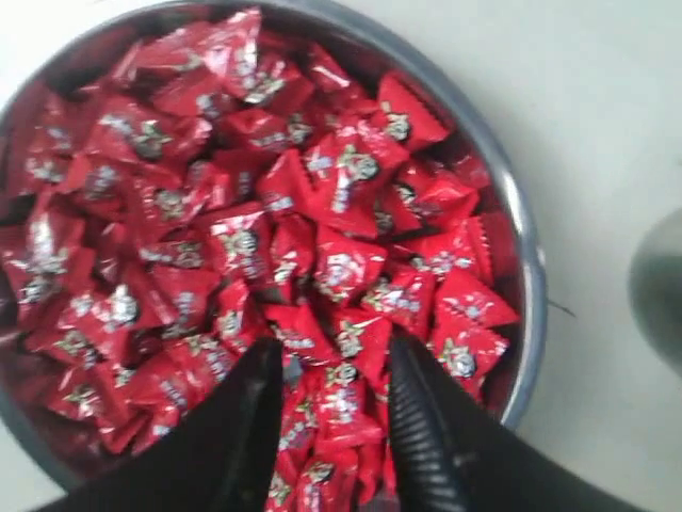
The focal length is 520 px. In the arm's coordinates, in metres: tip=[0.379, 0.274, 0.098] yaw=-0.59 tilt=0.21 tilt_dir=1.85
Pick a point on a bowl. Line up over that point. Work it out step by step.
Bowl: at (358, 42)
Where the gripper would land: (372, 264)
Gap right in the image ≈ -0.007 m
Gap up in the image ≈ 0.083 m
Image right, in the arm's axes = (cos(yaw), sin(yaw)) = (cos(-0.59), sin(-0.59)) = (0.831, -0.556)
Image up, in the arm's axes = (-sin(yaw), cos(yaw)) = (0.556, 0.831)
Move = gap right * image right + gap up * image up = -0.007 * (0.831, -0.556) + 0.083 * (0.556, 0.831) = (0.040, 0.073) m
Target = tip + move = (0.379, 0.274) + (0.040, 0.073) = (0.419, 0.347) m
Length of the move = sqrt(0.040^2 + 0.073^2) = 0.083 m
Already lined up (within 0.02 m)? 0.083 >= 0.02, so no
